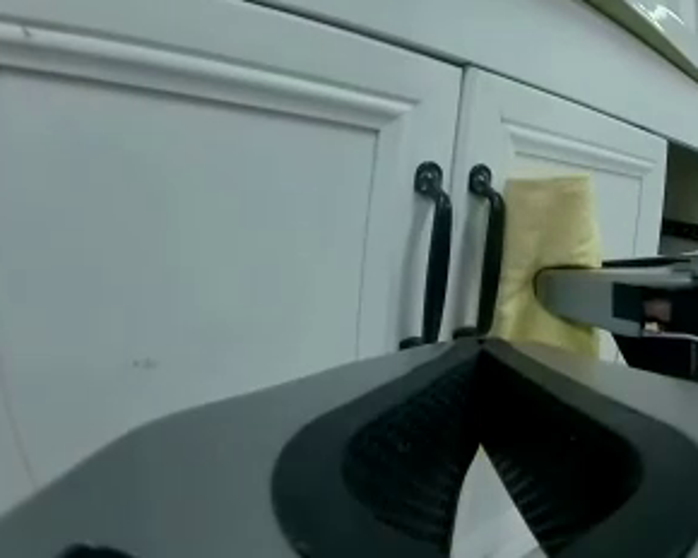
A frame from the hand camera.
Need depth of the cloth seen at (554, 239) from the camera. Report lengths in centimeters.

Close to 20.0 centimeters.

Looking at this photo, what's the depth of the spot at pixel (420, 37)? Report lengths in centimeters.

I'd say 17.2 centimeters.

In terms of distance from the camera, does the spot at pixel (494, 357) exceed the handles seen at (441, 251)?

No.

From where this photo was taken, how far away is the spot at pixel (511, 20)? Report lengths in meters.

Estimated at 0.183 meters.

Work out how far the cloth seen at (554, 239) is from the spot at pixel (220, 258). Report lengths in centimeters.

roughly 18.7 centimeters

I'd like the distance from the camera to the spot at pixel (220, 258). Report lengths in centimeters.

18.7 centimeters, roughly.

